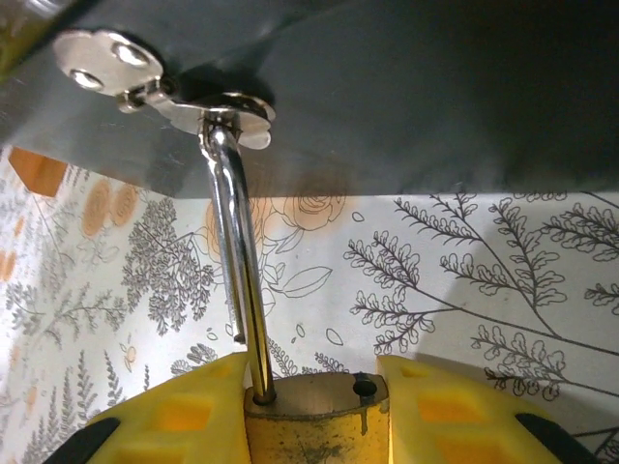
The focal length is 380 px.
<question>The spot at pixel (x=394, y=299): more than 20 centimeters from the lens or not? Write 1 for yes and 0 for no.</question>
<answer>0</answer>
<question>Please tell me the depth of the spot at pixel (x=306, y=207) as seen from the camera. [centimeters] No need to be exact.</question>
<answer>13 centimeters.</answer>
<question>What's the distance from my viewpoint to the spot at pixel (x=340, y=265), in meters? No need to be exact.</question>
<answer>The depth is 0.12 meters.</answer>
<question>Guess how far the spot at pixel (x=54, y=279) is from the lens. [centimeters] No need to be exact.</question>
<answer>I'd estimate 27 centimeters.</answer>
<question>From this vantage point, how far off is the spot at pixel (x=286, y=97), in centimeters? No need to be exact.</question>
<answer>About 7 centimeters from the camera.</answer>
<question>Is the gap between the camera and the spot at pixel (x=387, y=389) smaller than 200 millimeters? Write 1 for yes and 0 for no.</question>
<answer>1</answer>
